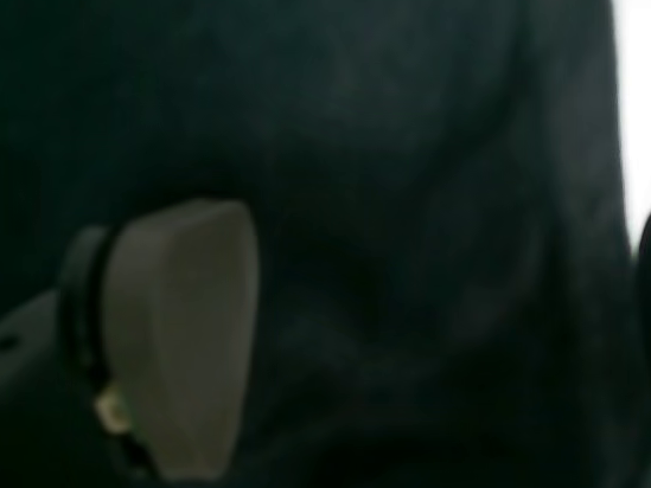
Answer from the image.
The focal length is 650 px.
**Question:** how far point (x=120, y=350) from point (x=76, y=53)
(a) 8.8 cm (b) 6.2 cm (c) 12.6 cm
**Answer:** (b)

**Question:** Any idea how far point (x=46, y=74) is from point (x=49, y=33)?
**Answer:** 0.6 cm

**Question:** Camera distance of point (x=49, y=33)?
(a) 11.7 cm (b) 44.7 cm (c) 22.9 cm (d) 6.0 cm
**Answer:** (a)

